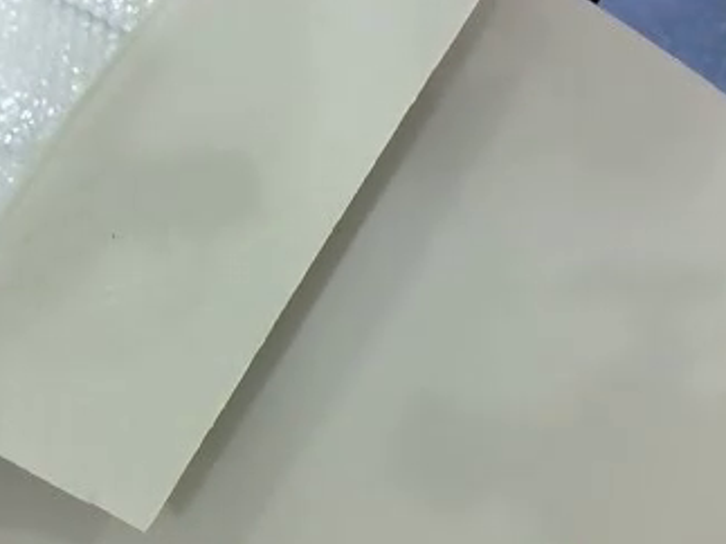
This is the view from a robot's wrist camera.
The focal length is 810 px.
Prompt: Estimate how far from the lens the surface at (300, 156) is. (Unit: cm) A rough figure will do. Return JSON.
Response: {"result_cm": 38}

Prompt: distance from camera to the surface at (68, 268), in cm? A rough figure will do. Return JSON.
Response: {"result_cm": 32}

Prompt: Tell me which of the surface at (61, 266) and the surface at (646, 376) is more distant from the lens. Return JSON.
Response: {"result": "surface at (646, 376)"}

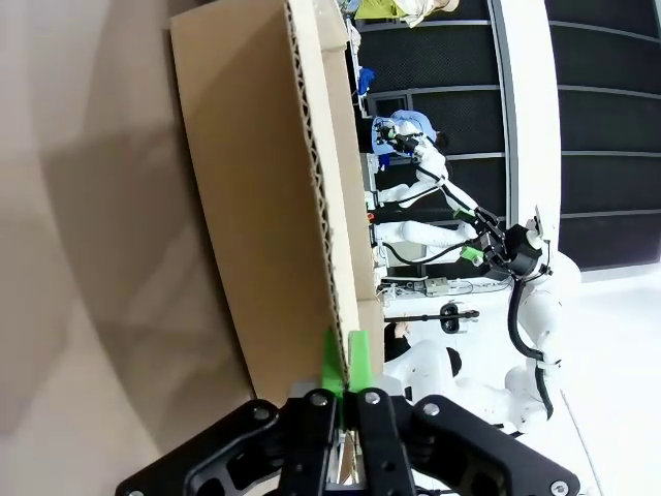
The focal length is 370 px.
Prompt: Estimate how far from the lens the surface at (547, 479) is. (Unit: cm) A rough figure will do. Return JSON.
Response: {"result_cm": 7}

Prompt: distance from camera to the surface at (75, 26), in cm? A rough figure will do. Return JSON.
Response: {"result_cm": 12}

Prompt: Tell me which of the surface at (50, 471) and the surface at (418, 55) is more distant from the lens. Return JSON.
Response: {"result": "surface at (418, 55)"}

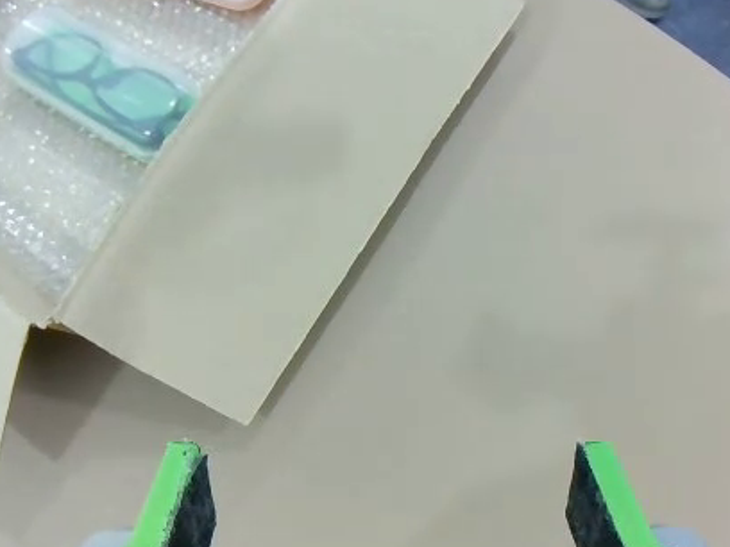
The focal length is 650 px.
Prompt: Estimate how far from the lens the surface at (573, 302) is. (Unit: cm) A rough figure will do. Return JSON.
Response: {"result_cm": 41}

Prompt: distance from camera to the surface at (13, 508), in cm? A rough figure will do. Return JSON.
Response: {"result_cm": 37}

